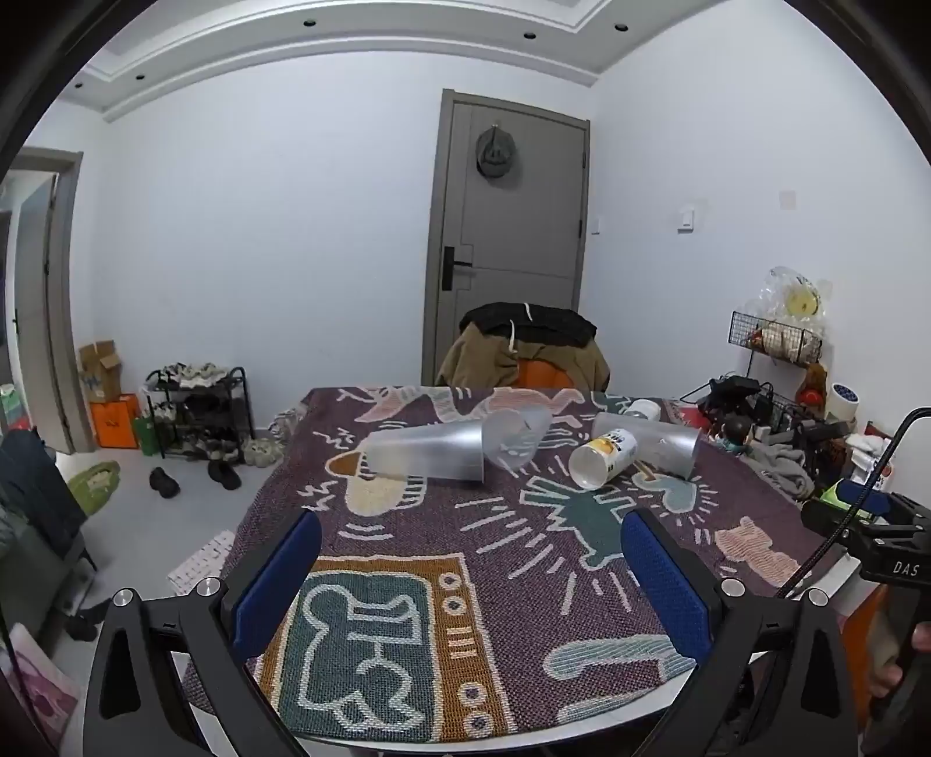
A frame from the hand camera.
Toward the frosted cup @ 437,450 in the image: is the patterned woven cloth @ 454,611 moved up or down?
up
Is the frosted cup more than 29 millimetres in width? Write 1 for yes and 0 for no.
1
to bring the frosted cup to the patterned woven cloth @ 454,611, closer to camera or farther from camera?
closer
